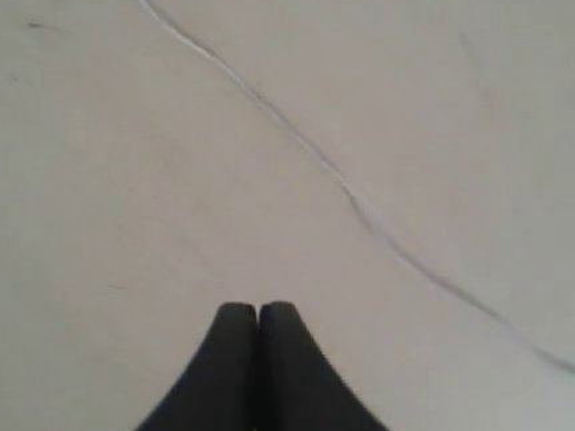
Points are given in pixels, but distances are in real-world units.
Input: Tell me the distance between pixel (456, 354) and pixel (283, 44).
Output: 14.5 cm.
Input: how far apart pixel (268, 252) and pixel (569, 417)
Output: 14.5 cm.
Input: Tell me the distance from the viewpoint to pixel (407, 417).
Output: 28.5 cm.
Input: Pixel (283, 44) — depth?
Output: 24.9 cm.
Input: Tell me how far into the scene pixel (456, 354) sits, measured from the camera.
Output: 28.0 cm.
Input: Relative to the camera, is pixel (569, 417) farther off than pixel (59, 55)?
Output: Yes.
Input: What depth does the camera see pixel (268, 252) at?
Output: 26.5 cm.
